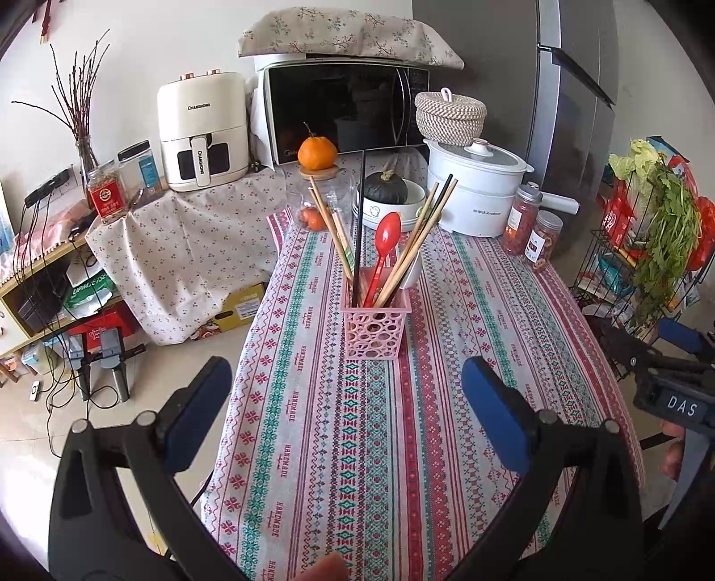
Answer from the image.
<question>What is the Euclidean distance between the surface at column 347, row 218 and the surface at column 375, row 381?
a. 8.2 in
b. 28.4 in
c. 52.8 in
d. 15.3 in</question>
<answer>d.</answer>
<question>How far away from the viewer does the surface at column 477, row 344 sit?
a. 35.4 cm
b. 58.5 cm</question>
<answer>a.</answer>
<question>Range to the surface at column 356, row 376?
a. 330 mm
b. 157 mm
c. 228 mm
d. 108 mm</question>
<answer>a.</answer>
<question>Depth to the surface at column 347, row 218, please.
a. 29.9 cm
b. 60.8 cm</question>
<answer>b.</answer>
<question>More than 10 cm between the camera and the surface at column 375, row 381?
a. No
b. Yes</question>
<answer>b.</answer>
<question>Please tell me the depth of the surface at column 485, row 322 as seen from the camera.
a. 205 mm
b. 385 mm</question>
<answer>b.</answer>
